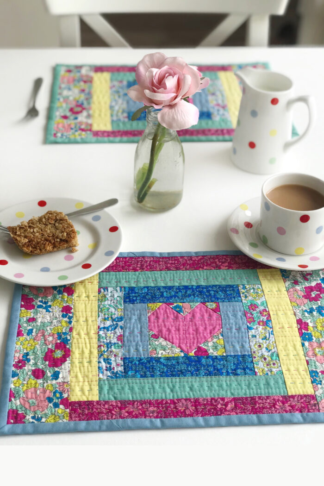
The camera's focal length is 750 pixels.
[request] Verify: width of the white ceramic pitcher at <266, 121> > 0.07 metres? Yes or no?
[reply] yes
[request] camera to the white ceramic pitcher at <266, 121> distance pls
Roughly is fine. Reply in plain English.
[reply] Estimated at 1.1 metres.
